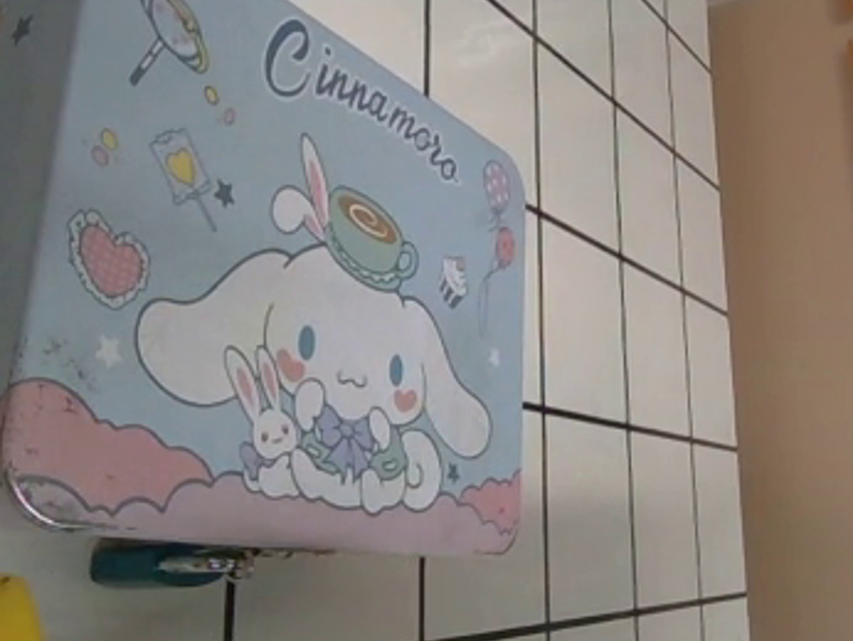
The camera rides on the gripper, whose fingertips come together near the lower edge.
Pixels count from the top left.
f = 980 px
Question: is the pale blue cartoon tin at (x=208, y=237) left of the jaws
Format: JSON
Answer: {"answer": true}

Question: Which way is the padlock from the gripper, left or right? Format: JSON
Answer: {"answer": "left"}

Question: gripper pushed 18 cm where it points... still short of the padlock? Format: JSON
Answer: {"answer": false}

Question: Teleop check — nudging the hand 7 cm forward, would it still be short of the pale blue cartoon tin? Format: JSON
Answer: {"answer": true}

